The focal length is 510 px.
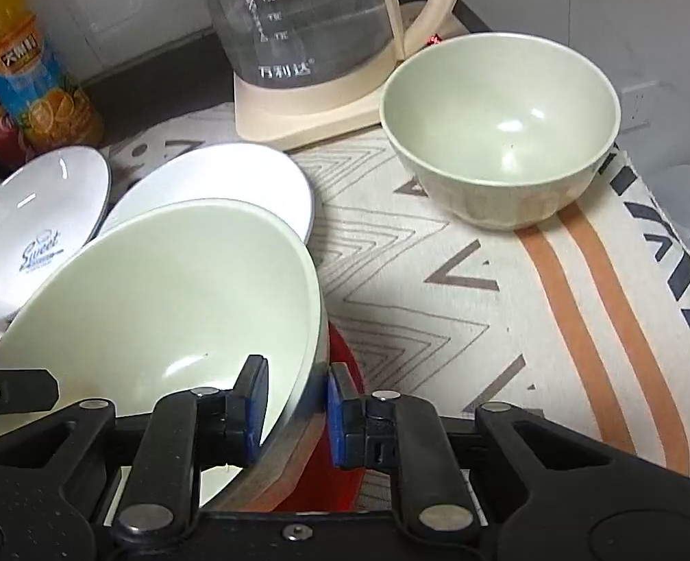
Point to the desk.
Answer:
[488, 317]

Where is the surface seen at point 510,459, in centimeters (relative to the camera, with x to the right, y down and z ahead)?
(2.6, 2.8, 7.4)

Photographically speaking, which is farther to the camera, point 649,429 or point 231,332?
point 649,429

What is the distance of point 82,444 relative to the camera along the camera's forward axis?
72 millimetres

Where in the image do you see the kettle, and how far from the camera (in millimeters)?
[317,15], 317 millimeters

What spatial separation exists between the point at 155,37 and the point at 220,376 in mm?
432

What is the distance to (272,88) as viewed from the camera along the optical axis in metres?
0.371

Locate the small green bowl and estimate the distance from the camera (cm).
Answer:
[502, 132], 35.0 cm

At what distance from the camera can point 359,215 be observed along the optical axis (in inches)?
13.78

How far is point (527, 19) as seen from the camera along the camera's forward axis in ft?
1.824

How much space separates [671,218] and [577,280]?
0.649m

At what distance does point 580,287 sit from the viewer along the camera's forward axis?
11.11 inches

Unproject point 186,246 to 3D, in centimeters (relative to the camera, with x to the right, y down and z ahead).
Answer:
(-6.4, -1.3, 19.9)

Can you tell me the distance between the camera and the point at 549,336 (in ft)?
0.894

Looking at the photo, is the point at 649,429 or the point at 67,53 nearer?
the point at 649,429

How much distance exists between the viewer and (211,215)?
0.189m

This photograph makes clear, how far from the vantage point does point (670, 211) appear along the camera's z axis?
76.3cm

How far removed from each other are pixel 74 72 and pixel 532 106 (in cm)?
47.5

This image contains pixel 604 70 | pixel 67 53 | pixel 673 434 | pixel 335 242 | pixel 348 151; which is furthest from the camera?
pixel 604 70

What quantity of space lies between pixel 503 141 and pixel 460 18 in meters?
0.201
